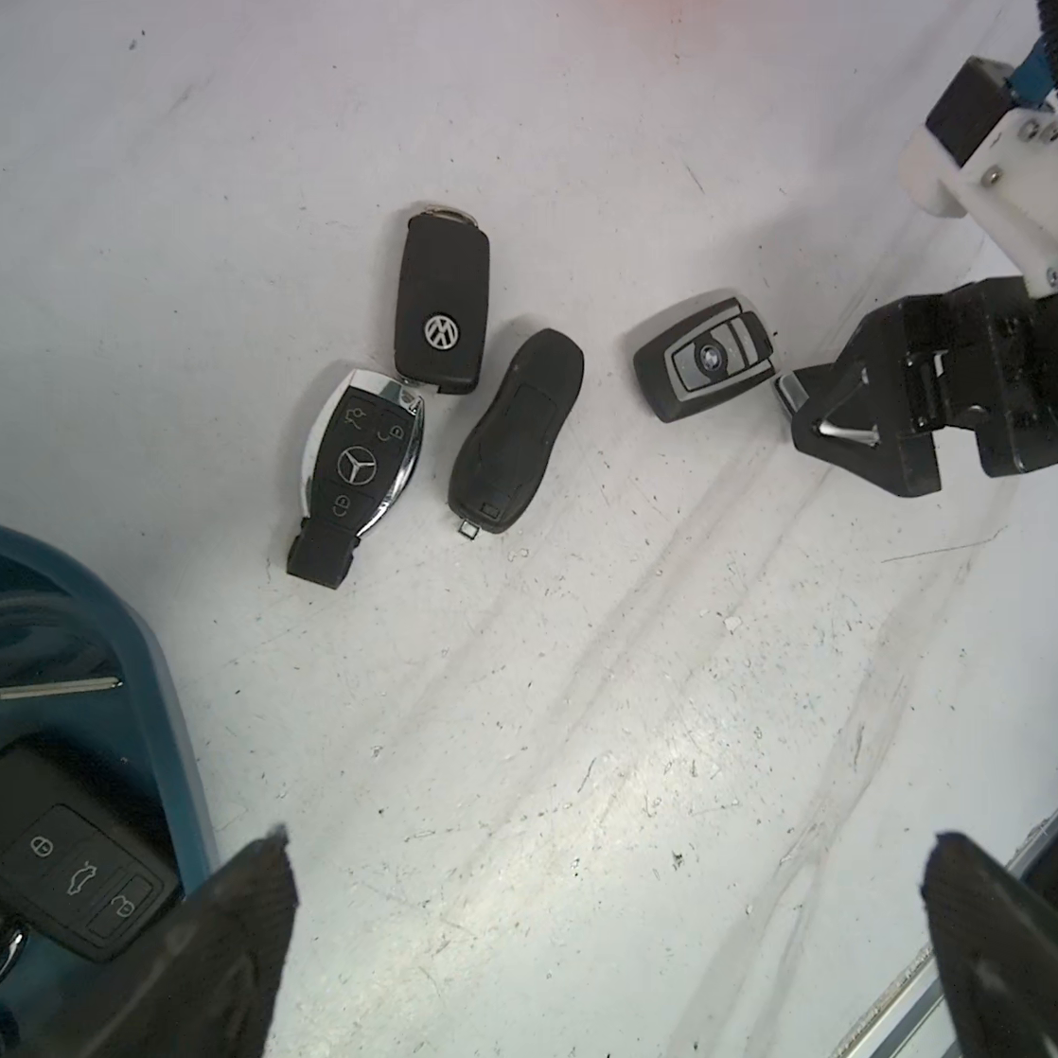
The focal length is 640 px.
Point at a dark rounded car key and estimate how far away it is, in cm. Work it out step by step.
Pixel: (707, 360)
Opposite edges: (640, 384), (762, 323)
Apparent size = √((762 − 640)² + (384 − 323)²) = 136 px
Real size ≈ 6.3 cm
Distance from the camera = focal length × real size / apparent size = 640 × 6.3 / 136 = 29.6 cm
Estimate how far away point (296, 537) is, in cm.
21.5
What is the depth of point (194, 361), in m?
0.22
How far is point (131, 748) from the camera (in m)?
0.20
